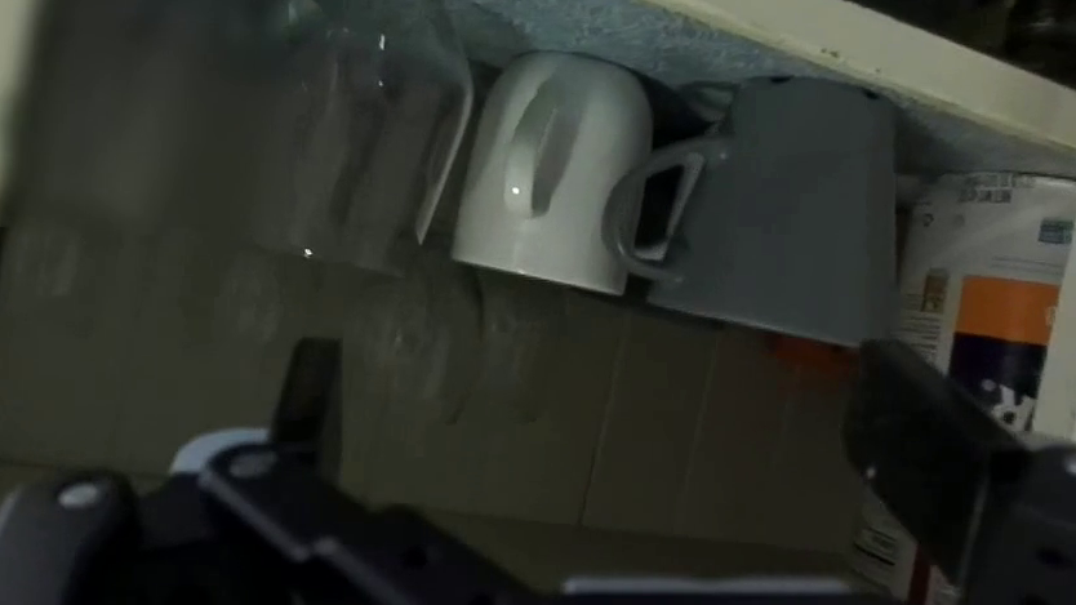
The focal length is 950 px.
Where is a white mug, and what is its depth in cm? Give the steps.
Location: (555, 169)
Edge pixels: (535, 277), (583, 57)
Size in the image = sqrt((583 - 535)^2 + (277 - 57)^2) = 225 px
Real size: about 9.9 cm
Distance = focal length * real size / size in the image = 950 * 9.9 / 225 = 41.8 cm
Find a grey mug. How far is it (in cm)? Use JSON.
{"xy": [787, 208], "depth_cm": 37.5}
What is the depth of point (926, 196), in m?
0.510
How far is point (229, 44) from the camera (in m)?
0.375
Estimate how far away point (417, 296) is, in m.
0.605
